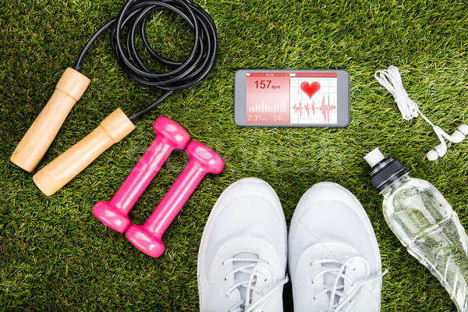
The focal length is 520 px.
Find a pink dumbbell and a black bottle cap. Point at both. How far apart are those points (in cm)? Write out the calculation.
Pink dumbbell: at (175, 199), depth ≈ 60.8 cm
Black bottle cap: at (383, 169), depth ≈ 60.2 cm
Offset in the image plane ≈ 24.2 cm
Depth offset = 60.8 - 60.2 = 0.6 cm
Distance = sqrt(offset in the image plane^2 + depth offset^2) = sqrt(24.2^2 + 0.6^2) = 24.2 cm
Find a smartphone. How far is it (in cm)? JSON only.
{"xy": [292, 97], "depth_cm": 64.9}
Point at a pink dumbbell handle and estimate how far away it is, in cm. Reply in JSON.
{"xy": [141, 175], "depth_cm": 60.5}
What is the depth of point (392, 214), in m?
0.641
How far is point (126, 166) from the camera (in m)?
0.656
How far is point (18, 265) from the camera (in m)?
0.657
